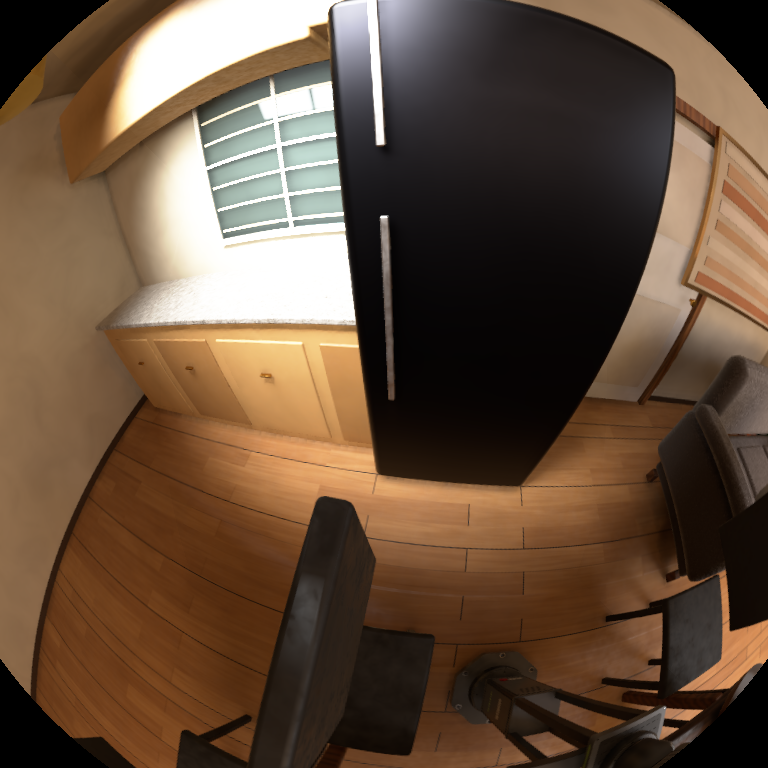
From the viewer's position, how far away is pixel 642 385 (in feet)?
5.107

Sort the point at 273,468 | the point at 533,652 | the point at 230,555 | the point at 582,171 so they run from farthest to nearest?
the point at 273,468, the point at 230,555, the point at 533,652, the point at 582,171

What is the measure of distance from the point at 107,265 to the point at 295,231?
1.691 meters

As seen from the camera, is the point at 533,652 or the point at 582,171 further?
the point at 533,652

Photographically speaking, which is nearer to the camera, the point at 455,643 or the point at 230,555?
the point at 455,643

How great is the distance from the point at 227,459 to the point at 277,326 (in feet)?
3.375

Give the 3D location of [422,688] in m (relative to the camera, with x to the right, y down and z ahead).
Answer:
(0.106, 0.841, 0.454)

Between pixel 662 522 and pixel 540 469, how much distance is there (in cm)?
100.8

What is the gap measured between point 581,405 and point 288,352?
195.6 cm

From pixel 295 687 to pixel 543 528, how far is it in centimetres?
144.4

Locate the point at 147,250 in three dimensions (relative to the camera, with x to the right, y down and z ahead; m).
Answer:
(-1.839, -1.038, 1.496)

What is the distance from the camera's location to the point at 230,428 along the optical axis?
1736 millimetres

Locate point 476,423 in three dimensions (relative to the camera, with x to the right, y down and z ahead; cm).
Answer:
(34.5, 14.7, 101.6)

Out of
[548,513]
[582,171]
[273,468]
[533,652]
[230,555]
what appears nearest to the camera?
[582,171]

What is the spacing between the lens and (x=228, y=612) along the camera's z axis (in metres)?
0.920

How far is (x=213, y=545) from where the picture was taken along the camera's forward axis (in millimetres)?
1169

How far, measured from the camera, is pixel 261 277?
4.300ft

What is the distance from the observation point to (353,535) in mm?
326

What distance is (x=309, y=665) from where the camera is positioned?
179 millimetres

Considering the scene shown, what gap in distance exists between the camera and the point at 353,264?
0.667m

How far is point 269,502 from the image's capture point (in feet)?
4.504

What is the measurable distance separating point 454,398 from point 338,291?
24.64 inches
